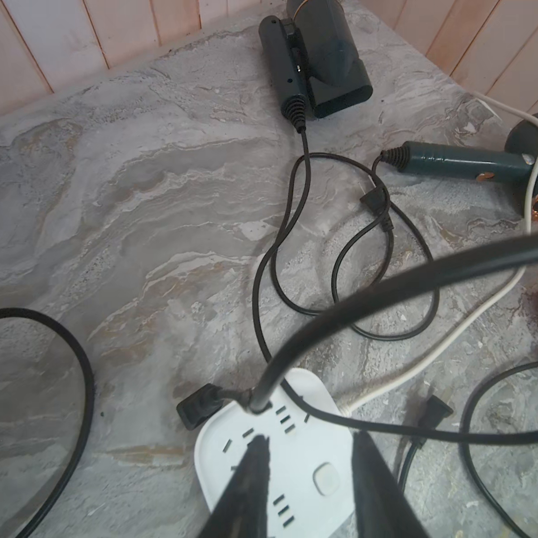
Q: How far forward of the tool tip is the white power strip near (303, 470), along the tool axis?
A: 0.06 meters
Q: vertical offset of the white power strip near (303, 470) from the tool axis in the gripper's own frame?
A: 0.10 meters down
